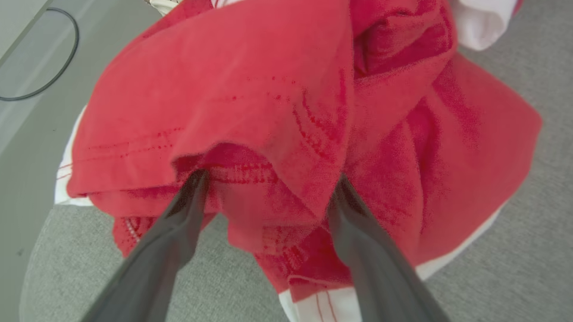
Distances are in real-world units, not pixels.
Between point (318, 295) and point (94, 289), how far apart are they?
0.405ft

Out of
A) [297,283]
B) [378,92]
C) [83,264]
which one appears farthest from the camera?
[83,264]

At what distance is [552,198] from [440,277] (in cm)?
6.3

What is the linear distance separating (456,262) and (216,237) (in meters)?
0.110

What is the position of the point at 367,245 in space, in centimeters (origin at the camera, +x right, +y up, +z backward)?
(2.0, -2.1, -7.7)

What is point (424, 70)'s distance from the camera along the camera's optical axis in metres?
0.105

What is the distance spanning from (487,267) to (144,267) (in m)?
0.137

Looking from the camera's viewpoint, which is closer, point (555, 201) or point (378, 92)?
point (378, 92)

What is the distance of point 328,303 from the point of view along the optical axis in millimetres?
123

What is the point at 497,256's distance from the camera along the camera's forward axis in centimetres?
13.2

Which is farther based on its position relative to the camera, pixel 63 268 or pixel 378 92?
pixel 63 268

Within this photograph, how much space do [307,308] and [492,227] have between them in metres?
0.088

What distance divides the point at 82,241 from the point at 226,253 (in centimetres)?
9.1

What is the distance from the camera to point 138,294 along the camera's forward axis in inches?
2.41

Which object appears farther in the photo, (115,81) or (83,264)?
(83,264)

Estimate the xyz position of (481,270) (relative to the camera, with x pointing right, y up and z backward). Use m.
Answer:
(0.083, -0.047, -0.131)

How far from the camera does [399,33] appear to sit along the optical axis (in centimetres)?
9.7

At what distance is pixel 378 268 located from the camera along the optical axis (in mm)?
72

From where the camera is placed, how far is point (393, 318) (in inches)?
2.51

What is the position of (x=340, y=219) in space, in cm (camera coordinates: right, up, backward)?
(1.5, -1.7, -8.6)

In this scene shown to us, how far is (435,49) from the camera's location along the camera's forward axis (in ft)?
0.352

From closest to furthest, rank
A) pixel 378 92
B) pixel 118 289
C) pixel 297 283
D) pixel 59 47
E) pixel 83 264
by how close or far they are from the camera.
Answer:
pixel 118 289, pixel 378 92, pixel 297 283, pixel 83 264, pixel 59 47

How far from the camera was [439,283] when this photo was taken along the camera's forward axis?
0.431 feet
